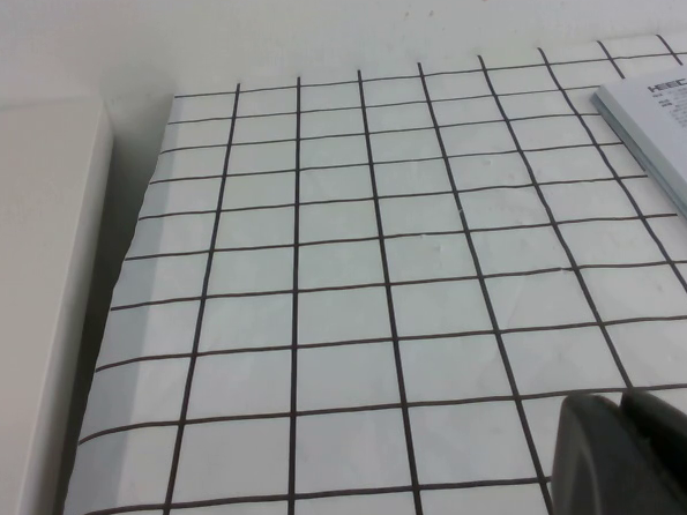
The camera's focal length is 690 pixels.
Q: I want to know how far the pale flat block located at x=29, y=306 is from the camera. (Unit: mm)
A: I'd say 377 mm.
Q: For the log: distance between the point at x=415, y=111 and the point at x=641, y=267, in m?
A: My estimate is 0.212 m.
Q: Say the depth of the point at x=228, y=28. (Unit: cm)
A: 53.6 cm.
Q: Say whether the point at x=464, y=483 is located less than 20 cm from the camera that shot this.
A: Nope
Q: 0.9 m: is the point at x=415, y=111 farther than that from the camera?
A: Nope
